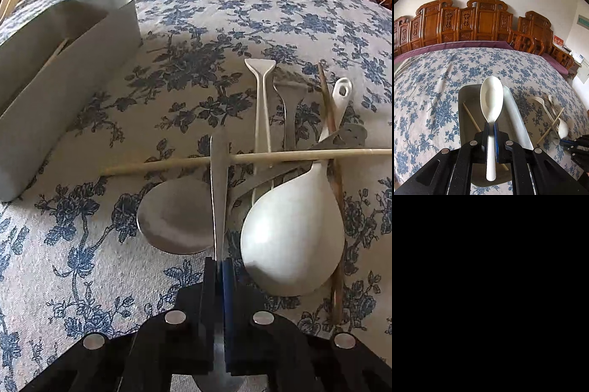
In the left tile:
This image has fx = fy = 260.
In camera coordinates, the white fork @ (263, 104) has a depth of 16 centimetres.
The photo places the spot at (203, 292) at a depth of 10 centimetres.
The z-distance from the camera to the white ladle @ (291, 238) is 11 centimetres.
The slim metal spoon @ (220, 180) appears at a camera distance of 14 centimetres.
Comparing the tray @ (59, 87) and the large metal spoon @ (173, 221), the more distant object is the tray.
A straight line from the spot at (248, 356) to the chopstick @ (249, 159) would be 11 centimetres long.
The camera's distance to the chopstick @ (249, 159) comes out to 15 centimetres.
